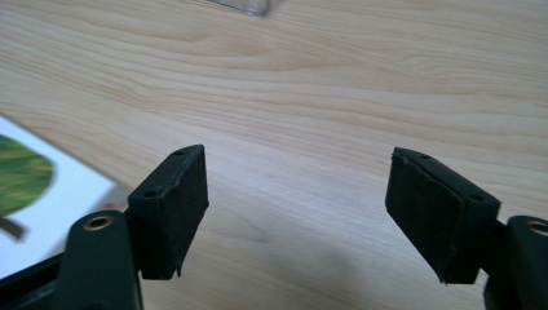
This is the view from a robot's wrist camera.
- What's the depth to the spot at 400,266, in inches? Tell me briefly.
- Relative to the camera, the spot at 400,266 sits at a depth of 4.9 inches.
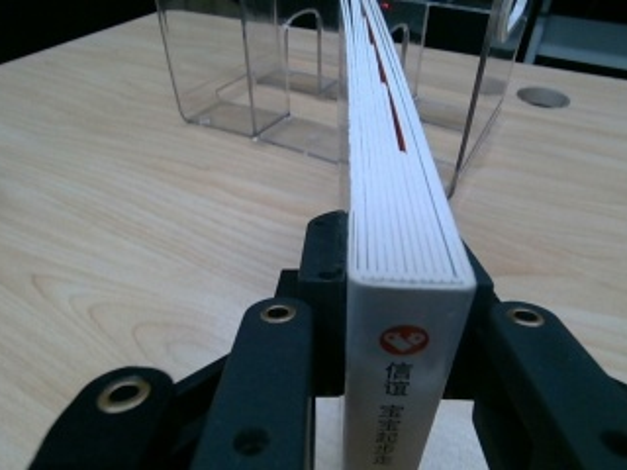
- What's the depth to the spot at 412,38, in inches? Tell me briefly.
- Relative to the camera, the spot at 412,38 sits at a depth of 12.8 inches.
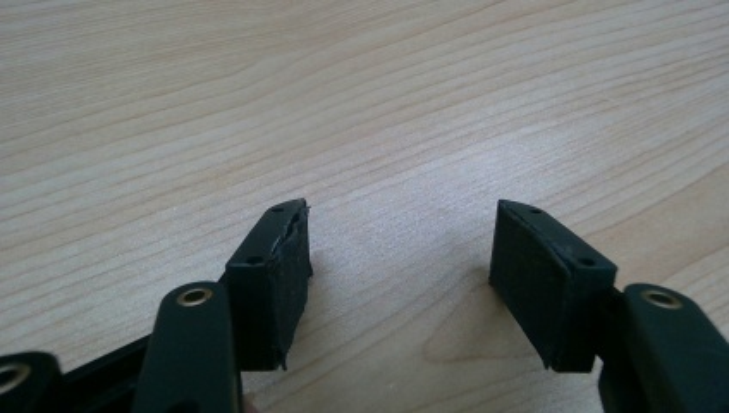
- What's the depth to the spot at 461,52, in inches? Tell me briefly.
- Relative to the camera, the spot at 461,52 sits at a depth of 6.3 inches.
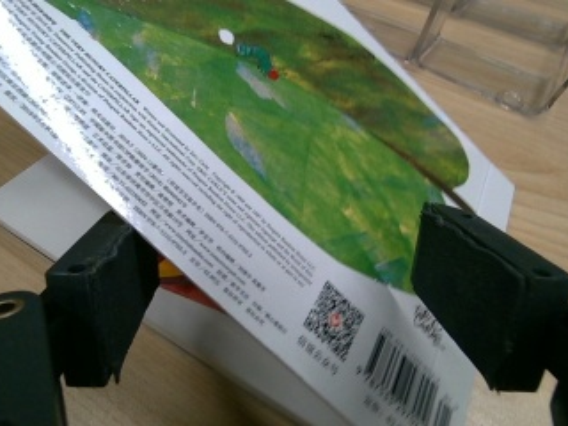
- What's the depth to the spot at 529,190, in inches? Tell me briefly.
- Relative to the camera, the spot at 529,190 sits at a depth of 7.7 inches.
